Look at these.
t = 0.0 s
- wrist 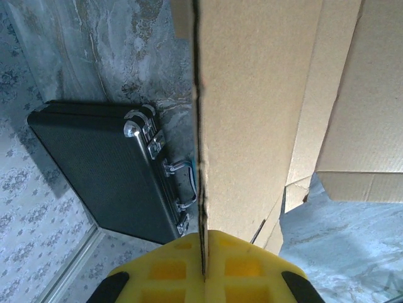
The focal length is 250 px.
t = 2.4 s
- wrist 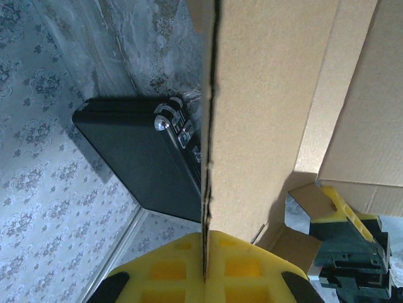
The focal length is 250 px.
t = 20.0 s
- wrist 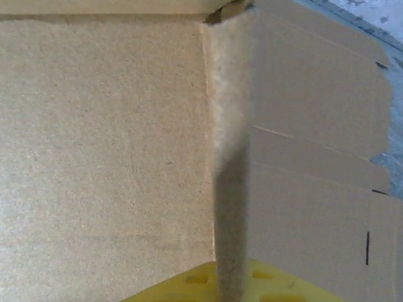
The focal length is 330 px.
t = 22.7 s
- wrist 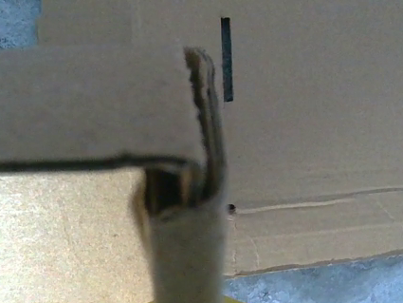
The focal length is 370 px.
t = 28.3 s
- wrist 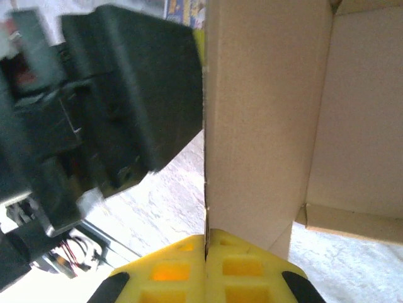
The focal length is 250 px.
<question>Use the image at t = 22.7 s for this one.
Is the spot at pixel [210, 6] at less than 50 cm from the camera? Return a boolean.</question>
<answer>True</answer>
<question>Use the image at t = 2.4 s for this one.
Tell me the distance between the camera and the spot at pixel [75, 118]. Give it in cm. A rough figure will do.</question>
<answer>About 41 cm.</answer>
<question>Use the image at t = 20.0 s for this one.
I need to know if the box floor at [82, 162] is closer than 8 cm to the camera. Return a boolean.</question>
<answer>False</answer>
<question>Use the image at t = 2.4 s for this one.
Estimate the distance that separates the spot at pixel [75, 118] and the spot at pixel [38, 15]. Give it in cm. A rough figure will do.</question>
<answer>About 16 cm.</answer>
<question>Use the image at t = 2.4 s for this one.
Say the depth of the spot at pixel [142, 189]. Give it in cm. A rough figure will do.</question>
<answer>About 52 cm.</answer>
